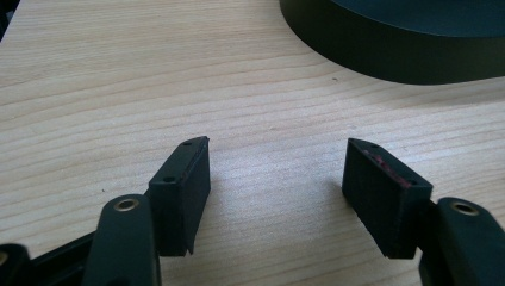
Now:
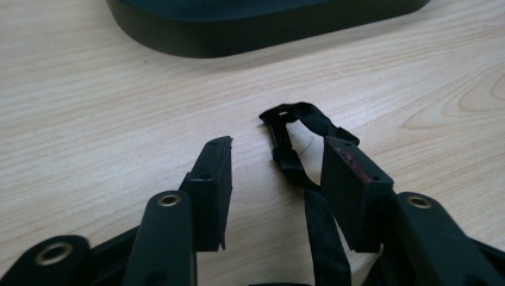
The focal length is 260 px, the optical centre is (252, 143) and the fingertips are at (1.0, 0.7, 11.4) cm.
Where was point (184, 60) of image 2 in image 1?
[382, 83]
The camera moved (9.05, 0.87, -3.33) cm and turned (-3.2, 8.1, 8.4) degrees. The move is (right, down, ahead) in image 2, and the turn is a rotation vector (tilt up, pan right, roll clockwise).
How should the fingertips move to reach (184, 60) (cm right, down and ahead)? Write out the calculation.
In image 1: (382, 83)
Lens distortion: small
Corrected for the turn = (382, 83) rotated by (3.2, -8.1, -8.4) degrees = (330, 56)
Disparity in x = 330 − 184 = 146 px
Pixels from centre = 330 − 252 = 78 px
Depth = (focal length × move right − pixels from centre × move ahead) / disparity = (260 × 9.05 − 78 × (-3.33)) / 146 = (2353 − (-259.74)) / 146 = 2612.74 / 146 = 17.9 cm
Right of the camera = (x − centre x) × depth / focal length = (184 − 252) × 17.9 / 260 = -4.7 cm
Down from the camera = (y − centre y) × depth / focal length = (60 − 143) × 17.9 / 260 = -5.7 cm
Offset = (right, down, depth) − fingertips = (-4.7, -5.7, 17.9) − (1.0, 0.7, 11.4) = (-5.7, -6.4, 6.5) cm
Between the fingers? no
